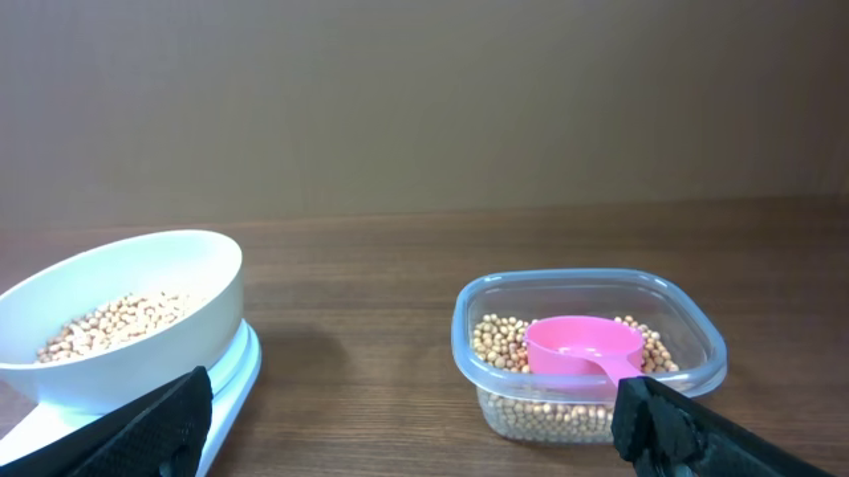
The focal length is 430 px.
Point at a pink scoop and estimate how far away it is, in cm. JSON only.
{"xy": [581, 342], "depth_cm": 31.0}
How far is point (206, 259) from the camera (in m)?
0.375
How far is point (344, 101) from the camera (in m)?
0.569
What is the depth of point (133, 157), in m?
0.623
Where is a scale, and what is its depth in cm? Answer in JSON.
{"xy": [51, 422], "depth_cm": 29.9}
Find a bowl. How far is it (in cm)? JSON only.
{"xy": [181, 260], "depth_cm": 37.9}
